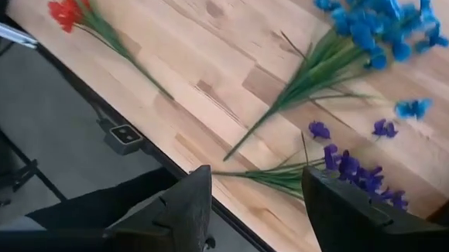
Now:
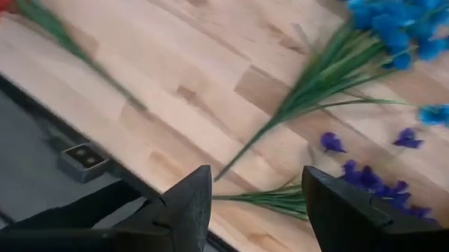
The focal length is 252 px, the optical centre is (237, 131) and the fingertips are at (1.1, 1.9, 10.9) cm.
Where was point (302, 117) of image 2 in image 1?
[295, 108]
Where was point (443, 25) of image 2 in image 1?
[414, 32]
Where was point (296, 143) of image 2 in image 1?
[290, 130]
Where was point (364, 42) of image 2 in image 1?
[346, 45]
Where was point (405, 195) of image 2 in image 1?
[379, 177]
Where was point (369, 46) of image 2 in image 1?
[351, 49]
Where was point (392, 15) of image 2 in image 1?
[365, 23]
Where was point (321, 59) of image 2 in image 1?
[311, 60]
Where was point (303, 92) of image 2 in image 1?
[295, 87]
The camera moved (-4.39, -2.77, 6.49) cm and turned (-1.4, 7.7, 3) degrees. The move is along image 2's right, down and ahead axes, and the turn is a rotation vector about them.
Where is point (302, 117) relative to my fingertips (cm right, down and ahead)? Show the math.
Match in image 1: (295, 108)
Lens distortion: small
Without the rotation = (295, 108) rotated by (1.4, -7.7, -3) degrees = (259, 100)
Shift in x = 259 - 302 = -43 px
Pixels from centre = 259 - 237 = 22 px
Depth = (focal length · move right - pixels from centre · move ahead) / shift = (252 · (-4.39) - 22 · 6.49) / (-43) = (-1106.28 - 142.78) / (-43) = -1249.06 / (-43) = 29.0 cm
Right of the camera = (x - centre x) · depth / focal length = (302 - 237) · 29.0 / 252 = 7.5 cm
Down from the camera = (y - centre y) · depth / focal length = (117 - 131) · 29.0 / 252 = -1.6 cm
From the fingertips = (right, down, depth) - fingertips = (7.5, -1.6, 29.0) - (1.1, 1.9, 10.9) = (6.4, -3.5, 18.1) cm
Between the fingers? no
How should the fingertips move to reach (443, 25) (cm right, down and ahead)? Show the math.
Match in image 1: (414, 32)
Lens distortion: small
Without the rotation = (414, 32) rotated by (1.4, -7.7, -3) degrees = (364, 25)
Shift in x = 364 - 443 = -79 px
Pixels from centre = 364 - 237 = 127 px
Depth = (focal length · move right - pixels from centre · move ahead) / shift = (252 · (-4.39) - 127 · 6.49) / (-79) = (-1106.28 - 824.23) / (-79) = -1930.51 / (-79) = 24.4 cm
Right of the camera ≈ 20.3 cm
Down from the camera ≈ -10.4 cm
From the fingertips = (right, down, depth) - fingertips = (20.3, -10.4, 24.4) - (1.1, 1.9, 10.9) = (19.2, -12.3, 13.5) cm
Between the fingers? no
